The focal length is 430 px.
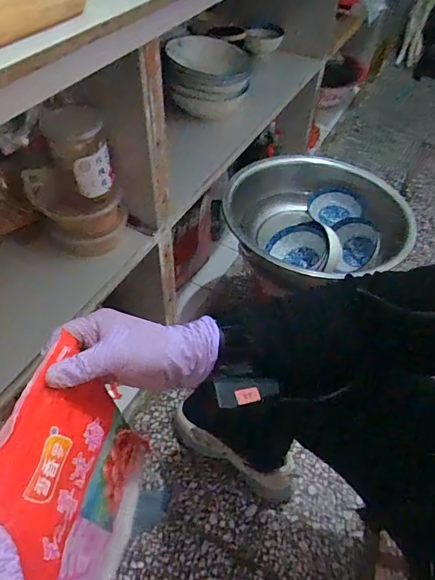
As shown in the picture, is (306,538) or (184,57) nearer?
(306,538)

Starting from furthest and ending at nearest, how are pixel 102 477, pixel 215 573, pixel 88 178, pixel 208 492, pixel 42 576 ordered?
1. pixel 208 492
2. pixel 215 573
3. pixel 88 178
4. pixel 102 477
5. pixel 42 576

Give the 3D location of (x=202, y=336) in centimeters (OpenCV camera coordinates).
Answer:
(-1.3, 4.1, 37.4)

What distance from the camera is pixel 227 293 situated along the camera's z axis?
1094 millimetres

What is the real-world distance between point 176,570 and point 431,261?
1.079 m

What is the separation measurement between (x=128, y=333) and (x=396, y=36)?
1905 mm

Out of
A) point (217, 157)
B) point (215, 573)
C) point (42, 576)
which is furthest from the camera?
point (217, 157)

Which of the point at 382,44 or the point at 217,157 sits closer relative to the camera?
the point at 217,157

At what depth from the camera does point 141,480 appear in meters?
0.809

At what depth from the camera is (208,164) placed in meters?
1.032

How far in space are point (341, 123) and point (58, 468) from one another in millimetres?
1660

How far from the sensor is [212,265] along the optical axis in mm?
1125

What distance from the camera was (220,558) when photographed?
744 millimetres

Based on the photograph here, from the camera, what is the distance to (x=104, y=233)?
634 millimetres

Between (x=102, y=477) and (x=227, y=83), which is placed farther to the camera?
(x=227, y=83)

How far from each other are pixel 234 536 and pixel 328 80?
1579 millimetres

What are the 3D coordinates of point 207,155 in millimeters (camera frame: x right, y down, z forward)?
(-25, -319, 1006)

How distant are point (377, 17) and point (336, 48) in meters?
0.330

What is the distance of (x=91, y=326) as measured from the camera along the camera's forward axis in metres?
0.352

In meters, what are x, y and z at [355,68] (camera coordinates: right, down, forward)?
(0.574, -0.920, 1.760)

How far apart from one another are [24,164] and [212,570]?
0.724 metres

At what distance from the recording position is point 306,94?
3.806 ft

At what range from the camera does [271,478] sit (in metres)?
0.829
